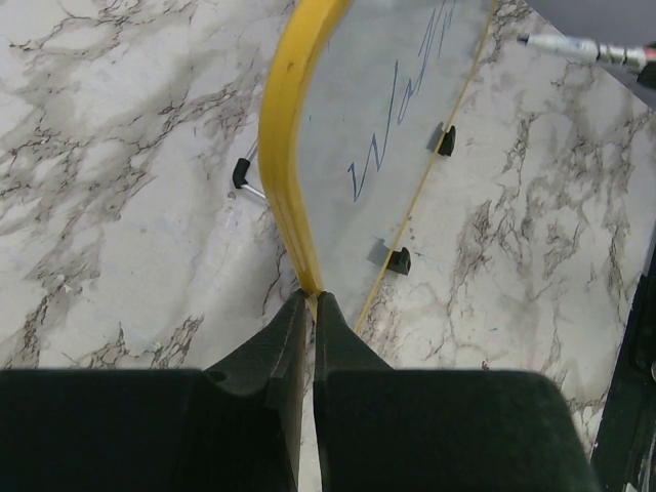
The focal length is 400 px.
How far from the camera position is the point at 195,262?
1.042 feet

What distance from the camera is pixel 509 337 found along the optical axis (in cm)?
38.8

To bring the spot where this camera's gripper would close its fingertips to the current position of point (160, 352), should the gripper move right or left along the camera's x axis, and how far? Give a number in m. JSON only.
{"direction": "left", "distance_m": 0.119}

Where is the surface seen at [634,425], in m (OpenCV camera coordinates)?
(0.310, 0.179, 0.406)

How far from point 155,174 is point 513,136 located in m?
0.38

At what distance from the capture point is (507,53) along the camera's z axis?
19.16 inches

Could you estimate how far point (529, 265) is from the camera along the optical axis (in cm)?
41.6

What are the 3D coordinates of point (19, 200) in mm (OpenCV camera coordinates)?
(-228, -37, 291)

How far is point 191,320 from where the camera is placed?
306 mm

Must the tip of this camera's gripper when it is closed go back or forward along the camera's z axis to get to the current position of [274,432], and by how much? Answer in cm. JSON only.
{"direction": "back", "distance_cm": 8.9}

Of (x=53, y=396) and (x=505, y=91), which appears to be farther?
(x=505, y=91)

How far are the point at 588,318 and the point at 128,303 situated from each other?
44.5 centimetres

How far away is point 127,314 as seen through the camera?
0.964 ft

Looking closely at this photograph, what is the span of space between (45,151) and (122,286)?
121mm

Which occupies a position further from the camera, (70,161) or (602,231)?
(602,231)

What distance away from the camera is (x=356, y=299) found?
349mm

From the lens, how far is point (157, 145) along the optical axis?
33.1cm

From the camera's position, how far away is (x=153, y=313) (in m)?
0.30

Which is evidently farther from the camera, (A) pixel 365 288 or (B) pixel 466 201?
(B) pixel 466 201

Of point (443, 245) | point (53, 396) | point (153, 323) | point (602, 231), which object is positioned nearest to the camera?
point (53, 396)

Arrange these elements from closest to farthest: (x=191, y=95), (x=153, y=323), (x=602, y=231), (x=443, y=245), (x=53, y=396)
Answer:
(x=53, y=396)
(x=153, y=323)
(x=191, y=95)
(x=443, y=245)
(x=602, y=231)

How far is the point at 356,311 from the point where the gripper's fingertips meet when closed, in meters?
0.20

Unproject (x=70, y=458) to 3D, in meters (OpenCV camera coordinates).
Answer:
(-0.019, 0.015, 0.029)

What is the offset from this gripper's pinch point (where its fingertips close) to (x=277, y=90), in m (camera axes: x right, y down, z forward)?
(-0.004, -0.051, -0.069)

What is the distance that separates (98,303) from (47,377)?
0.30m

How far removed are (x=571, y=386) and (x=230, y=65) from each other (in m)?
0.45

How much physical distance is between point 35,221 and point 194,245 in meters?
0.11
